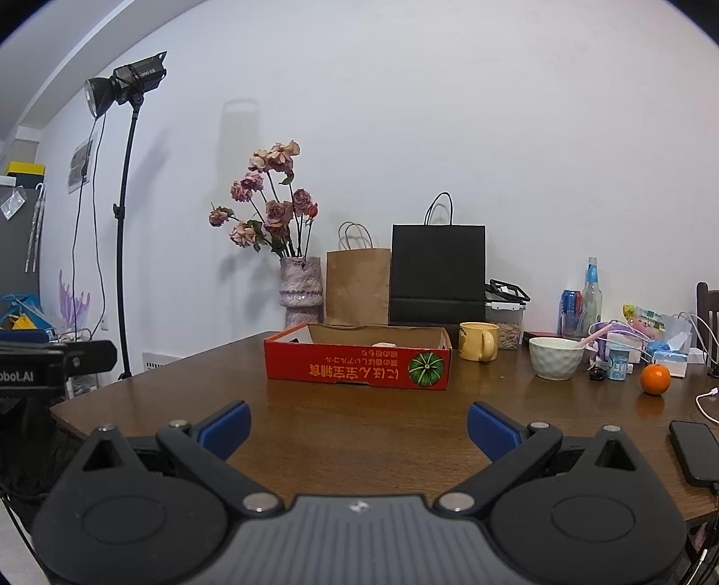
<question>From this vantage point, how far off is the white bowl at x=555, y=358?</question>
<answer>It's about 54.4cm away.</answer>
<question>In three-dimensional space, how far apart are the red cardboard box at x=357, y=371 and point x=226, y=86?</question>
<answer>The distance is about 131.7cm.</answer>
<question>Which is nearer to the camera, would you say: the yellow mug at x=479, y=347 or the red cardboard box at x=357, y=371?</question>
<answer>Looks like the red cardboard box.</answer>
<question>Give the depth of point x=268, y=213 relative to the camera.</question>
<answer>About 85.0cm from the camera.</answer>
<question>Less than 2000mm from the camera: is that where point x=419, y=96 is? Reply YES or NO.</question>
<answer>YES</answer>
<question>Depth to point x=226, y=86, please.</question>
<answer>Roughly 106.1cm from the viewpoint.</answer>
